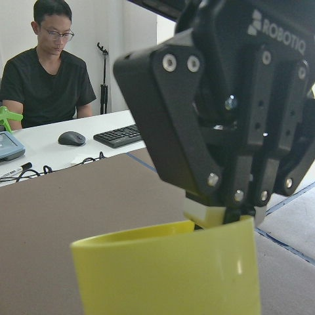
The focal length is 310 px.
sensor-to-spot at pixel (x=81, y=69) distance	1734 millimetres
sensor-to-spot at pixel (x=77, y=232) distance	510 millimetres
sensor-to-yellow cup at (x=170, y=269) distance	114 millimetres
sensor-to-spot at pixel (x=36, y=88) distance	1583 millimetres
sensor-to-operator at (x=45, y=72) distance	1612 millimetres
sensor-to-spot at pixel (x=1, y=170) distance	931 millimetres
